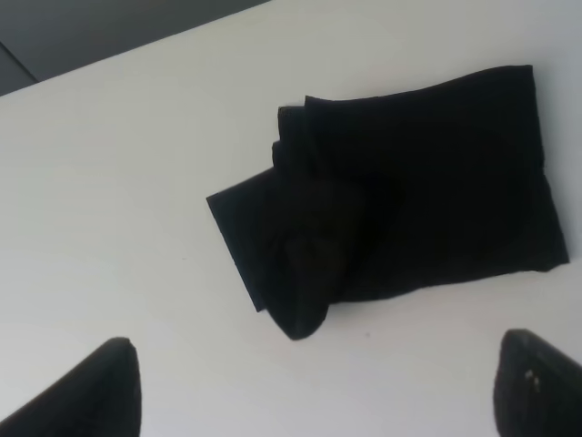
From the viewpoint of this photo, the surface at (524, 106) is 43.3 cm away.
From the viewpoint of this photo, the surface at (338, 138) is 42.5 cm away.
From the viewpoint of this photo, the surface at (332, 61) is 46.1 cm away.
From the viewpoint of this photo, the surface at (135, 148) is 43.6 cm away.
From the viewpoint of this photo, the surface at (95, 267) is 41.8 cm away.
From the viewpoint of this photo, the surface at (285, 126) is 43.9 cm away.
